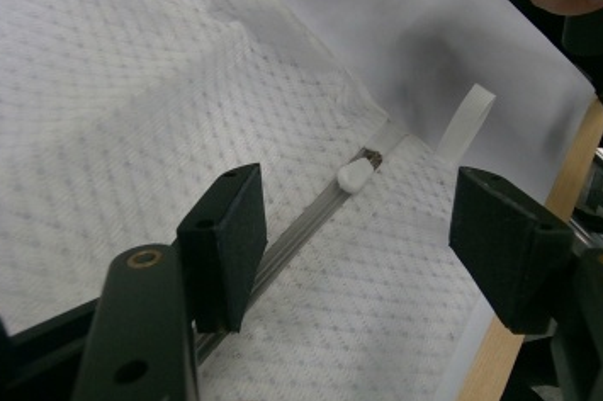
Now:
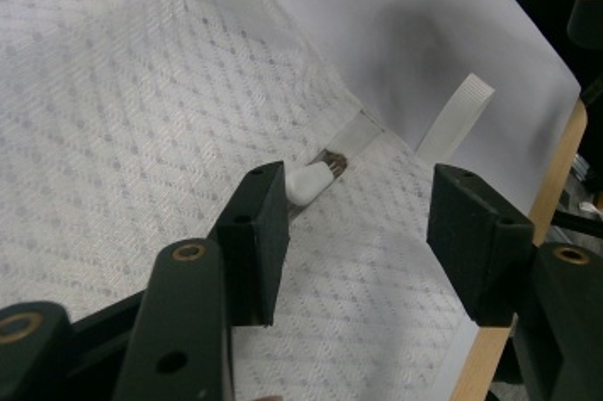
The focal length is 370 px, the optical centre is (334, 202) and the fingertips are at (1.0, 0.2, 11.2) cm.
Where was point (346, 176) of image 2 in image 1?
[383, 168]
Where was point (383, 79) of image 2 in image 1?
[406, 93]
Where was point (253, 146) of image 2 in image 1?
[307, 147]
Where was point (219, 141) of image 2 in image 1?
[281, 145]
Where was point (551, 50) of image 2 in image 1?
[563, 58]
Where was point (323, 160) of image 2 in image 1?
[364, 156]
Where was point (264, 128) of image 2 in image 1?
[314, 133]
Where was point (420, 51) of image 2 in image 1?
[436, 69]
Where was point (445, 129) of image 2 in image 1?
[458, 132]
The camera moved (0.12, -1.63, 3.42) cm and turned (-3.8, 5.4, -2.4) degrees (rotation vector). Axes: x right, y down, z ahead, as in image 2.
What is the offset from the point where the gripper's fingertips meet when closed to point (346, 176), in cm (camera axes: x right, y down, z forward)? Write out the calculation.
In image 1: (383, 168)
Lens distortion: small
With the camera's turn undone = (383, 168) rotated by (3.8, -5.4, 2.4) degrees = (350, 145)
Shift in y = 145 - 176 = -31 px
Pixels from centre = 145 - 202 = -57 px
Depth = (focal length * move down - pixels from centre * move ahead) / shift = (370 * (-1.63) - (-57) * 3.42) / (-31) = (-603.1 - (-194.94)) / (-31) = -408.16 / (-31) = 13.2 cm
Right of the camera = (x - centre x) * depth / focal length = (346 - 334) * 13.2 / 370 = 0.4 cm
Down from the camera = (y - centre y) * depth / focal length = (176 - 202) * 13.2 / 370 = -0.9 cm
Offset = (right, down, depth) - fingertips = (0.4, -0.9, 13.2) - (1.0, 0.2, 11.2) = (-0.6, -1.1, 2.0) cm
Is that point where the fingertips would close? no
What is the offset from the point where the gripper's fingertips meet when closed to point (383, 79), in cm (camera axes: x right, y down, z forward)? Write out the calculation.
In image 1: (406, 93)
Lens distortion: small, but the parallax is too slight for a reliable depth
Depth by eye ≈ 16.9 cm
Right of the camera = (x - centre x) * depth / focal length = (383 - 334) * 16.9 / 370 = 2.2 cm
Down from the camera = (y - centre y) * depth / focal length = (79 - 202) * 16.9 / 370 = -5.6 cm
Offset = (right, down, depth) - fingertips = (2.2, -5.6, 16.9) - (1.0, 0.2, 11.2) = (1.2, -5.8, 5.7) cm
Is that point where the fingertips would close? no
